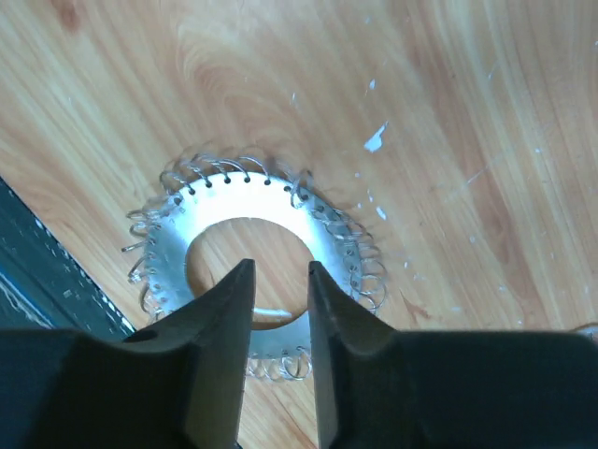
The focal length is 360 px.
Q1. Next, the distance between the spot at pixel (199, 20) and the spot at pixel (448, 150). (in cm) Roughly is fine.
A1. 14 cm.

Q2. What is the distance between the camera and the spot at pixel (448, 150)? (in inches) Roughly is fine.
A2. 7 in.

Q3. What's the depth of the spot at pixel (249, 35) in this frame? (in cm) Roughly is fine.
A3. 18 cm.

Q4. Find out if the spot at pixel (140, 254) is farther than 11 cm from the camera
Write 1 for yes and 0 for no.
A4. 1

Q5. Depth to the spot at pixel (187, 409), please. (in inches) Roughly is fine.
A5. 3 in.

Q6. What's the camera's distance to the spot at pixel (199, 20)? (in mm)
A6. 179 mm.

